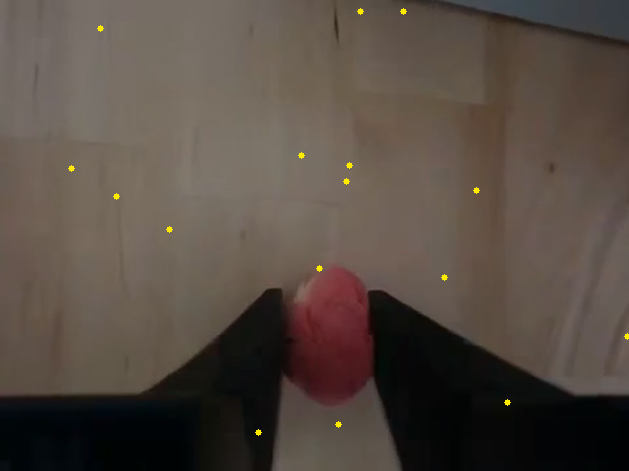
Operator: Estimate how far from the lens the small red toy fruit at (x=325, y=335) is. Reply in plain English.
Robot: Around 92 millimetres.
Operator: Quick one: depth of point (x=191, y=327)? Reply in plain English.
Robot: Close to 108 millimetres.
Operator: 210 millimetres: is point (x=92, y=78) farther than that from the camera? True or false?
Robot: false
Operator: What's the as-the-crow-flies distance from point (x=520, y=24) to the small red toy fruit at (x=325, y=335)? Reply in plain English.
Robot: The distance is about 118 millimetres.
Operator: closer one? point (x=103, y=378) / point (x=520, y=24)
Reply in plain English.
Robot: Pretty sure it's point (x=103, y=378).
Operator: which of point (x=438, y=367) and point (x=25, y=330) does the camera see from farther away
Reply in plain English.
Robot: Point (x=25, y=330).
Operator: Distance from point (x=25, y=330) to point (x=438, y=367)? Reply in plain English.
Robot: 96 millimetres
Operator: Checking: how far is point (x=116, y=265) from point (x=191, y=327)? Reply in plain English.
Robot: approx 25 millimetres
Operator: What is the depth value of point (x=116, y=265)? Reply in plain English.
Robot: About 106 millimetres.
